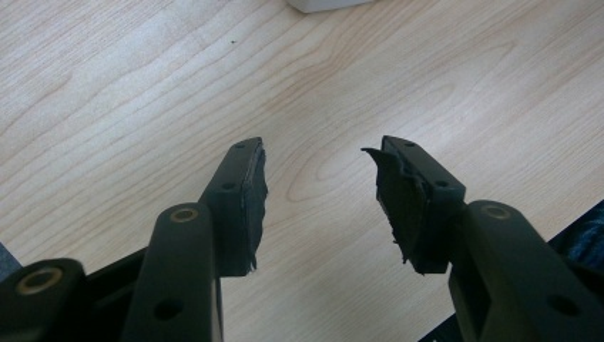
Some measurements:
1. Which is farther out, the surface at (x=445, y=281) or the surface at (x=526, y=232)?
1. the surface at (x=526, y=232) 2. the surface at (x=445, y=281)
2. the surface at (x=445, y=281)
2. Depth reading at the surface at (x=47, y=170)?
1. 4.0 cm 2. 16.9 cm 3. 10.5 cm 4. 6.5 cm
2. 16.9 cm
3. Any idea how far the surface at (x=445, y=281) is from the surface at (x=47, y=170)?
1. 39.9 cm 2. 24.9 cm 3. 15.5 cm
2. 24.9 cm
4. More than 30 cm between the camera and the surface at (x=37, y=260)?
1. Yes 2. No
2. No
